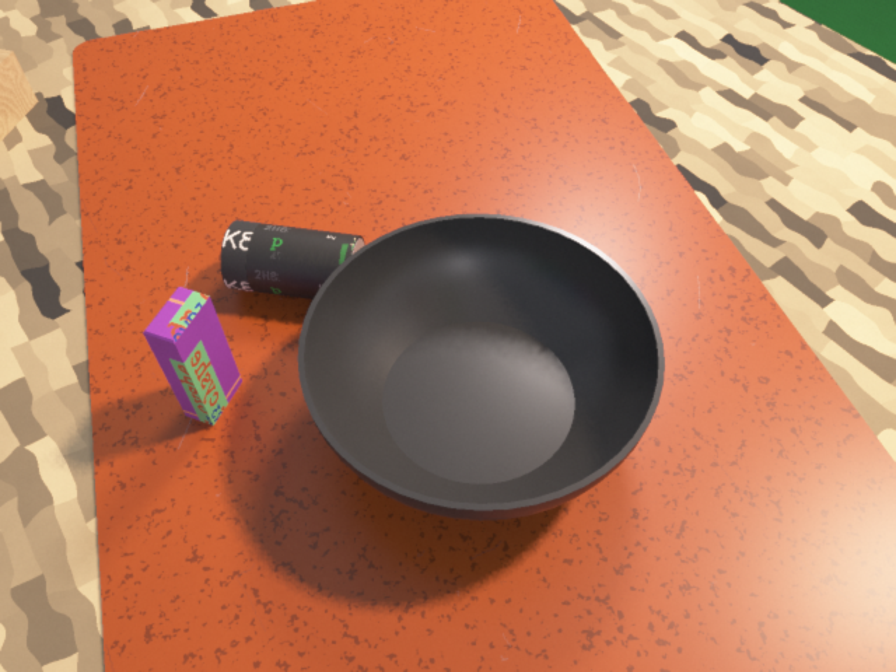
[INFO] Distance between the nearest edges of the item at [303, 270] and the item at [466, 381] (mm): 12
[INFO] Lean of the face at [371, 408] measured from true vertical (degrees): 54
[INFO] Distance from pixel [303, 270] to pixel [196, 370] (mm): 71
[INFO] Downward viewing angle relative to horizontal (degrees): 53
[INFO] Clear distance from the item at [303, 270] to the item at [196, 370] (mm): 41
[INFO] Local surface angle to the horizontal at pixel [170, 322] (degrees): 0
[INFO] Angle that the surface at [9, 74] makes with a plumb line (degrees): 0
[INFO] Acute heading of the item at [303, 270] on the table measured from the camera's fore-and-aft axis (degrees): 79
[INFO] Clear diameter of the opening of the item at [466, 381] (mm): 137
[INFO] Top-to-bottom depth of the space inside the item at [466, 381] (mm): 40
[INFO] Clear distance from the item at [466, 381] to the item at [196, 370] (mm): 35
